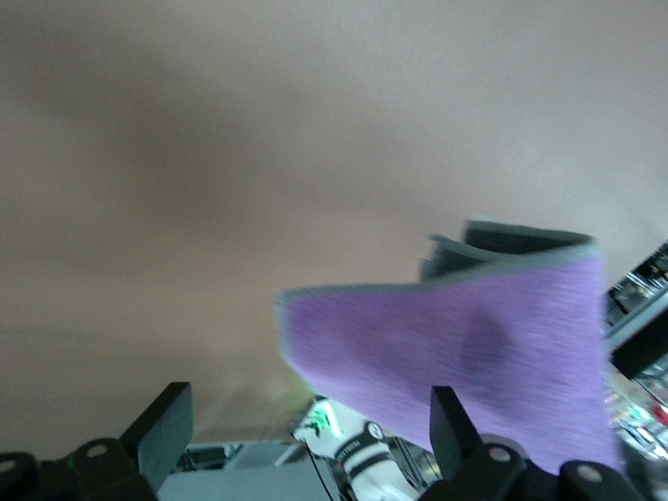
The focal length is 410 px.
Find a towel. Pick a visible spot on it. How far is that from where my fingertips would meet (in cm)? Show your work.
Where the fingertips would meet: at (311, 407), depth: about 16.4 cm
Towel: at (470, 346), depth: about 18.0 cm
Forward = object depth - fingertip depth = 18.0 - 16.4 = 1.6 cm
Right of the fingertips: about 7.0 cm
Down from the fingertips: about -2.2 cm
Distance = sqrt(forward^2 + right^2 + down^2) = sqrt(1.6^2 + 7.0^2 + (-2.2)^2) = 7.5 cm
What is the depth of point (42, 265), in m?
0.477
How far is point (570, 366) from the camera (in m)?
0.165
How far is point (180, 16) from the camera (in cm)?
37.4
